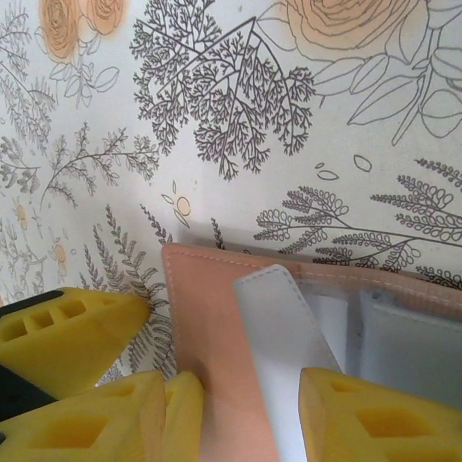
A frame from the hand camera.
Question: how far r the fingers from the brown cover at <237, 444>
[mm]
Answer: 72 millimeters

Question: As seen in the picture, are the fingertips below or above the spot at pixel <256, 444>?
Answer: above

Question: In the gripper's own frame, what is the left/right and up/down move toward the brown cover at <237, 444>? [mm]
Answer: right: 3 millimeters, down: 64 millimeters

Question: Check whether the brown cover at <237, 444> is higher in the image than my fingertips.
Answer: no

